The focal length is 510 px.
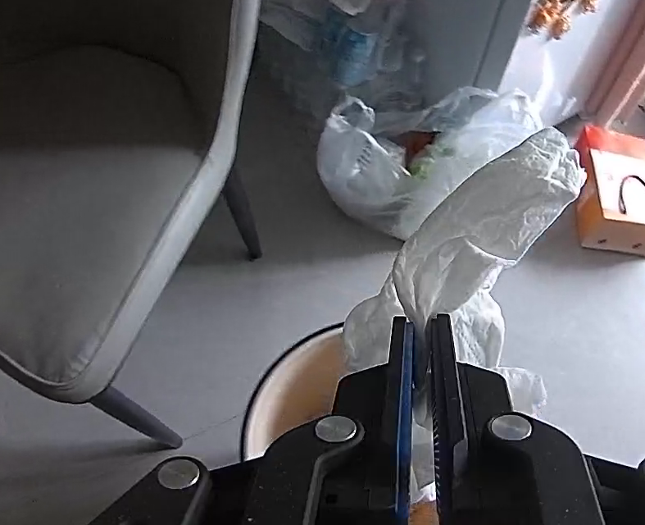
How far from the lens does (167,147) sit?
519mm

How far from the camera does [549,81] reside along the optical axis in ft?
3.018

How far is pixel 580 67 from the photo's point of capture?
933 millimetres

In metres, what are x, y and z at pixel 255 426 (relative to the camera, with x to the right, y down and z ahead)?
(-0.061, 0.140, 0.417)

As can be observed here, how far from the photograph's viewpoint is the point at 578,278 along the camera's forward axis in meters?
0.951

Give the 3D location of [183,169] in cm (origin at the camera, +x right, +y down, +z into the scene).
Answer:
(-14.7, -9.3, 50.6)

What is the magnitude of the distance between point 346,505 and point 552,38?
945 mm

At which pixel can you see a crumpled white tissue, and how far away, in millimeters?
[483, 220], 133 millimeters

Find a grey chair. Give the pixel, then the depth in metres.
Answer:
(105, 21), 0.573 metres

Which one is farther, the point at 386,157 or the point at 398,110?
the point at 398,110

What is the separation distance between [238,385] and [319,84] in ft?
1.917

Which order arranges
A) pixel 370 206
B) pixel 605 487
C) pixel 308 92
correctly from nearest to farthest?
1. pixel 605 487
2. pixel 370 206
3. pixel 308 92

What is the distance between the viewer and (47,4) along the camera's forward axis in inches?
21.61

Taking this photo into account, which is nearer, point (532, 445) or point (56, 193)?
point (532, 445)

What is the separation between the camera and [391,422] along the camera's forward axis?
8.5 centimetres

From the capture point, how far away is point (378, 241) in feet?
3.220

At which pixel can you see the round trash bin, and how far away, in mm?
[284,399], 484 mm

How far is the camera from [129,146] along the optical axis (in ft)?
1.702

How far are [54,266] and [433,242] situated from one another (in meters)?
0.431

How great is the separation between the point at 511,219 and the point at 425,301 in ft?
0.109
